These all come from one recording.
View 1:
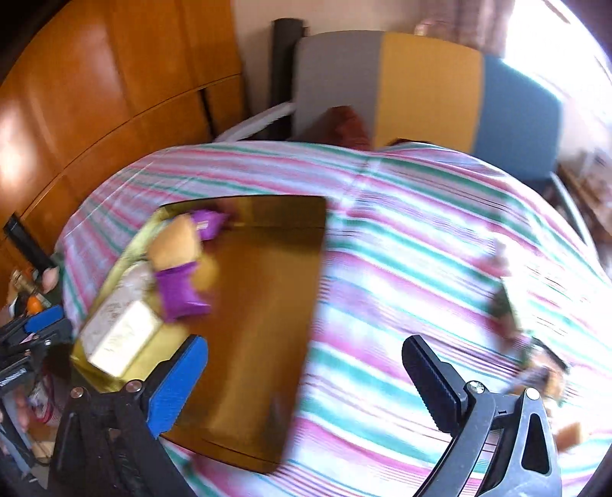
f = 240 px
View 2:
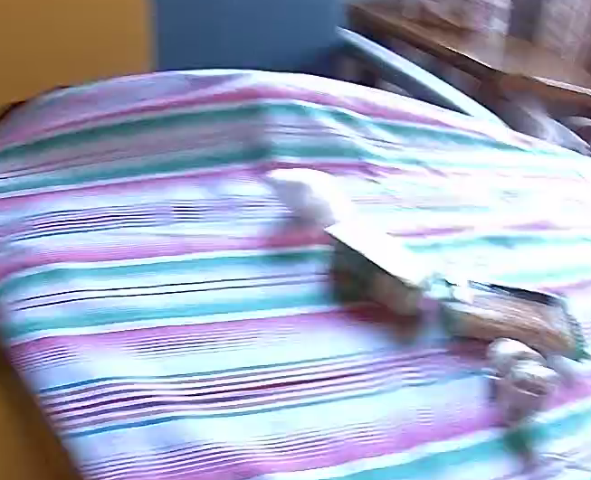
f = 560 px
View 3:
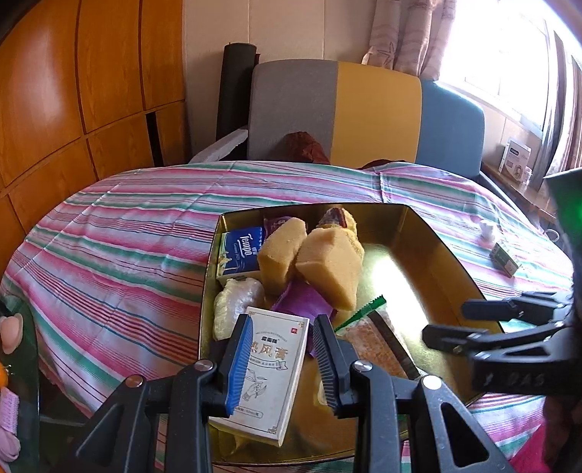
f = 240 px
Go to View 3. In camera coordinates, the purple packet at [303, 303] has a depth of 7.7 inches.
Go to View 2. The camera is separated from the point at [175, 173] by 18.3 inches.
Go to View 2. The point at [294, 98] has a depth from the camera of 20.9 inches.
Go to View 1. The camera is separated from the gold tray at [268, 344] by 8.7 inches.
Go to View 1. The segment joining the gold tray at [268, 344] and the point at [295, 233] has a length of 6.0 inches.
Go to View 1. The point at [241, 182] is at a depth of 16.3 inches.
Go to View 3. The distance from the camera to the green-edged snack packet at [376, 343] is 6.9 inches.
